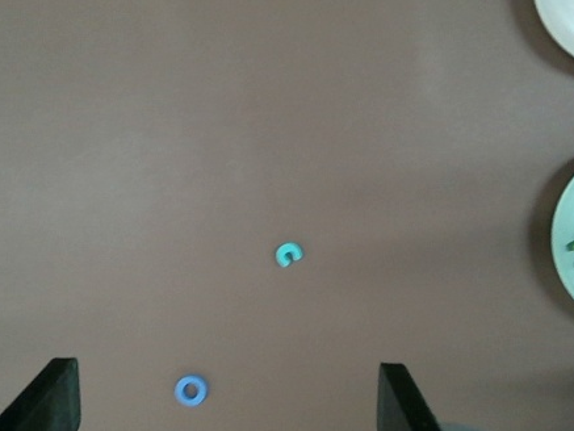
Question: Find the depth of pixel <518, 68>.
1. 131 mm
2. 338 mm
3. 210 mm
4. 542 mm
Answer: 4.

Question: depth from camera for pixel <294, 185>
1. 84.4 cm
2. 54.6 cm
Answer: 2.

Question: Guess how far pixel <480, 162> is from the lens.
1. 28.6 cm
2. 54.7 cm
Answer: 2.

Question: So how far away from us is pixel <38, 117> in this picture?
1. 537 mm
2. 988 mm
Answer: 1.

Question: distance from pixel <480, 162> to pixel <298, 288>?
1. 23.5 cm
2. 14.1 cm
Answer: 1.

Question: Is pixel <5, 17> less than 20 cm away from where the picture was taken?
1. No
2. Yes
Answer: 1.

